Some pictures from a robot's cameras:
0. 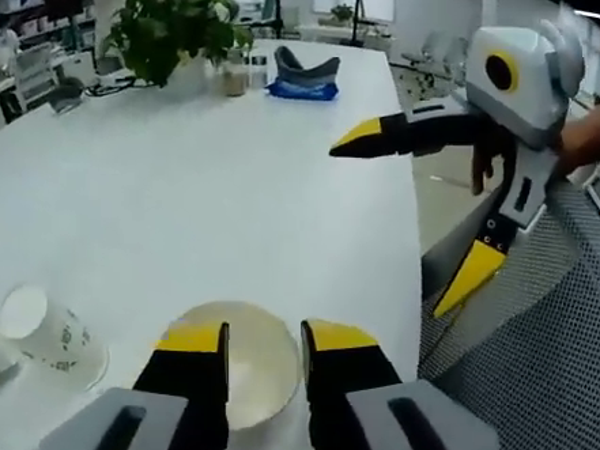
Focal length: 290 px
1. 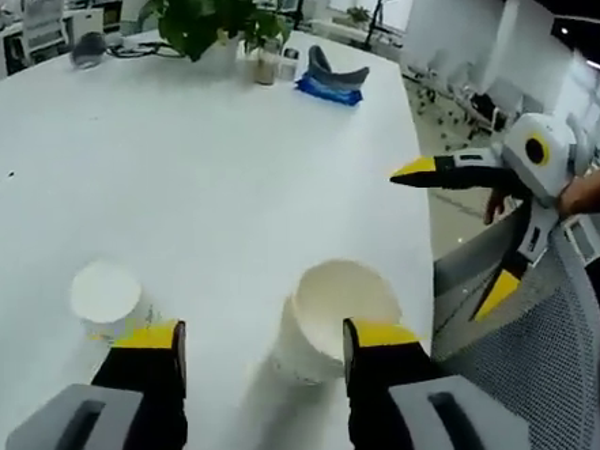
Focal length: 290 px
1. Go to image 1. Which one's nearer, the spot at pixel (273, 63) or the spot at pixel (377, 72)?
spot at pixel (273, 63)
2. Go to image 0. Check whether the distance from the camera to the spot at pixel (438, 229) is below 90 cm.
no
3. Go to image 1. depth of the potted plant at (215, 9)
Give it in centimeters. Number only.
47.9
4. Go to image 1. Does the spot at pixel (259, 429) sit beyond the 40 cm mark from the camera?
no
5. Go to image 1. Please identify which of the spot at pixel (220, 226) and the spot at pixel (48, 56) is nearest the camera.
spot at pixel (220, 226)
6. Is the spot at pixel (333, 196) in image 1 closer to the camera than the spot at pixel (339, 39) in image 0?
yes
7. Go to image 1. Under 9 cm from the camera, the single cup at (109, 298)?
no
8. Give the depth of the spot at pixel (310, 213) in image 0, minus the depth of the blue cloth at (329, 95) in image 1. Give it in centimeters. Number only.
-33.2
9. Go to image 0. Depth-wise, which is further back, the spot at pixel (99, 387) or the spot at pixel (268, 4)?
spot at pixel (268, 4)
